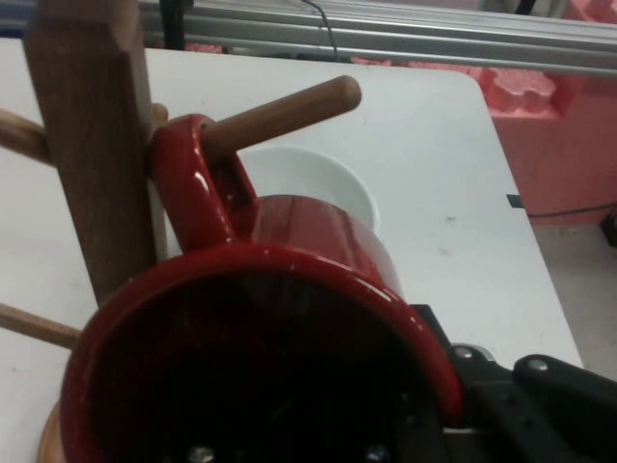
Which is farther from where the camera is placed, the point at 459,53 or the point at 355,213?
the point at 459,53

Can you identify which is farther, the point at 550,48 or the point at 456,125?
the point at 550,48

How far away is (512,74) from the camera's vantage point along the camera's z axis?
1101 mm

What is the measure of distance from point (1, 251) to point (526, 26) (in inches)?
31.79

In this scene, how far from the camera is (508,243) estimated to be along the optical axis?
1.760 ft

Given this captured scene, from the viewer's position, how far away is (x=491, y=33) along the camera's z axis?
884mm

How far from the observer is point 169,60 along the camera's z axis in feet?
2.15

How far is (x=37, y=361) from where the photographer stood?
416 mm

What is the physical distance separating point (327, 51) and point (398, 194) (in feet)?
1.26

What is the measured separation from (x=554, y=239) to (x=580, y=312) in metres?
0.19

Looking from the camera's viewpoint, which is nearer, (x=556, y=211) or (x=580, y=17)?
(x=580, y=17)

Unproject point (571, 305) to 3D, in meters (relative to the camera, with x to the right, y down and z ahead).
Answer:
(0.567, 0.161, 1.274)

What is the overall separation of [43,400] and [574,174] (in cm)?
113.6

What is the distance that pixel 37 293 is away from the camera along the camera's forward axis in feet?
1.48

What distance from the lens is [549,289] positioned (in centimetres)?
50.8

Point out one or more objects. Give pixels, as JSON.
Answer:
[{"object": "wooden peg", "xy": [281, 112]}, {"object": "red mug", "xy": [317, 241]}]

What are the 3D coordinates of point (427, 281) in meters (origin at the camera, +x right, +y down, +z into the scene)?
(0.101, 0.043, 0.499)

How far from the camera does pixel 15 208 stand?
0.50 m
